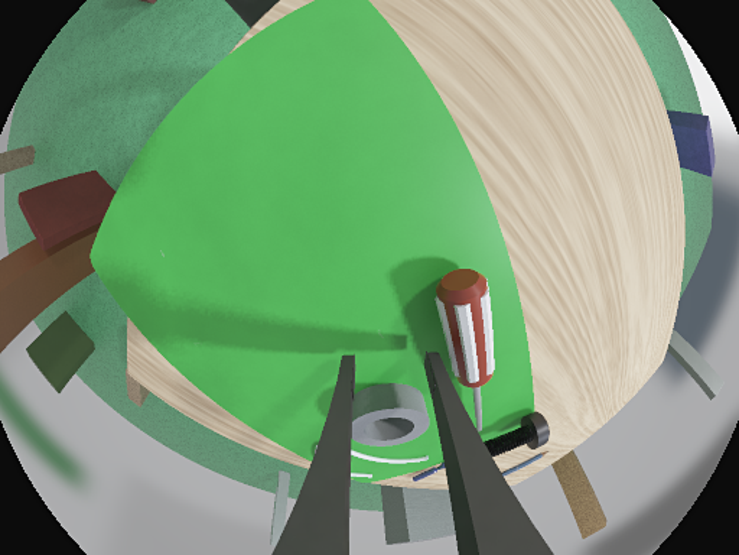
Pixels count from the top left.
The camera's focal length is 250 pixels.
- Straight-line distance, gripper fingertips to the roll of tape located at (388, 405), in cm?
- My estimate: 3.2 centimetres.
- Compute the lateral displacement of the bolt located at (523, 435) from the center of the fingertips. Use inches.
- That's 5.3 inches to the right.
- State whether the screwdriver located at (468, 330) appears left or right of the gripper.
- Right!
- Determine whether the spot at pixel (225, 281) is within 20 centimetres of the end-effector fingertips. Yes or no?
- Yes.
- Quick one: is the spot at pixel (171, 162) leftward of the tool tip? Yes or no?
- Yes.
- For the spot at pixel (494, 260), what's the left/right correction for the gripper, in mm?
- Around 49 millimetres to the right.
